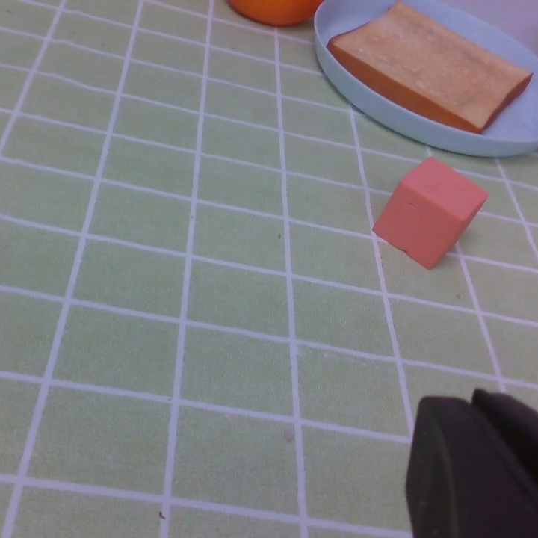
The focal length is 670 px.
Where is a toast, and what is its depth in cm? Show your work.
Position in the image: (406, 57)
Edge pixels: (355, 29), (503, 109)
Apparent size = sqrt((503 - 355)**2 + (109 - 29)**2) = 168 px
True size ~ 11.1 cm
Depth = focal length * true size / apparent size = 670 * 11.1 / 168 = 44.3 cm
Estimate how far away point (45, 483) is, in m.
0.223
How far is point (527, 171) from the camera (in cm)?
45.3
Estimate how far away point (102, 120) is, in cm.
38.2
